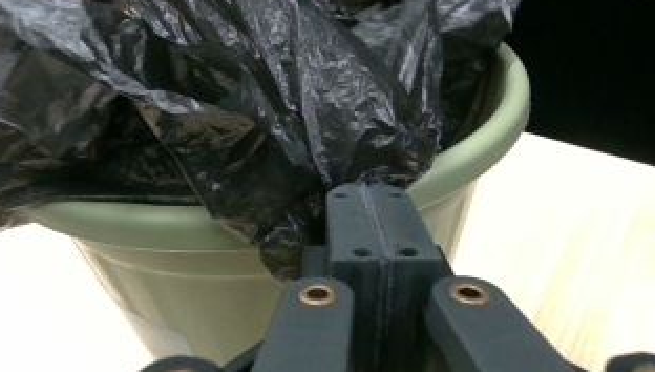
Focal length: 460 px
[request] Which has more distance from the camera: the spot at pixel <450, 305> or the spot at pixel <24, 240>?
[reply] The spot at pixel <24, 240>.
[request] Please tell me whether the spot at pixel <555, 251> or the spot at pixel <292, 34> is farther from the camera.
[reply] The spot at pixel <555, 251>.
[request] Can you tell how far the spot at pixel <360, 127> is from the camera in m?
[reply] ~0.118 m.
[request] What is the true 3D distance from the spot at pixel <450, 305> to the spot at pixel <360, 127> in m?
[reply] ~0.061 m.
